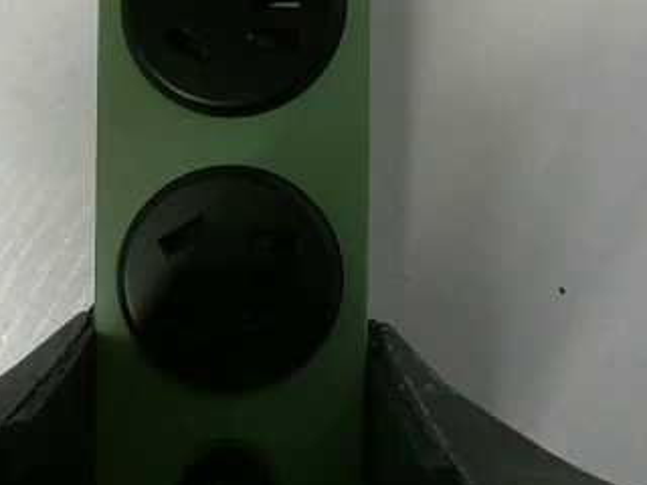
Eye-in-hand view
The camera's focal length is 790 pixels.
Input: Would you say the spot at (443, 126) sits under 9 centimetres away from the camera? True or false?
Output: false
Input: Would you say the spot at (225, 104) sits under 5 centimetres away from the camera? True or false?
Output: false
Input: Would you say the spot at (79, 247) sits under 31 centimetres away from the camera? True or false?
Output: true
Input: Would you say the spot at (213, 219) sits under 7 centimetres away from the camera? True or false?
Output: false
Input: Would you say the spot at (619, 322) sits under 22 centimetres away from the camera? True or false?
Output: true
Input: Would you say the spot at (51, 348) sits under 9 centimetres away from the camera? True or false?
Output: false
